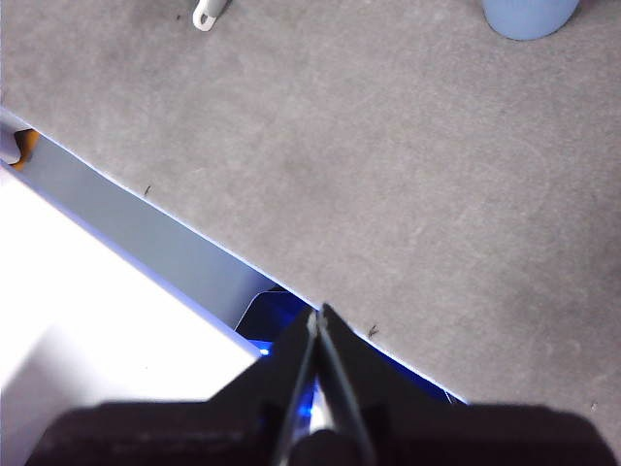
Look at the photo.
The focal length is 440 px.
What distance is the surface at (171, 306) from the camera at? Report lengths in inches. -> 13.5 inches
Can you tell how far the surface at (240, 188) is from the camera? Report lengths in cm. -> 33.9 centimetres
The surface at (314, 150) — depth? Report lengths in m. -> 0.324 metres
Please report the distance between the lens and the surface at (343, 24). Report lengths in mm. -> 334 millimetres
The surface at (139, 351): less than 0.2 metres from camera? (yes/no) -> No
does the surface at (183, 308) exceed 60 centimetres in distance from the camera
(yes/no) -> No
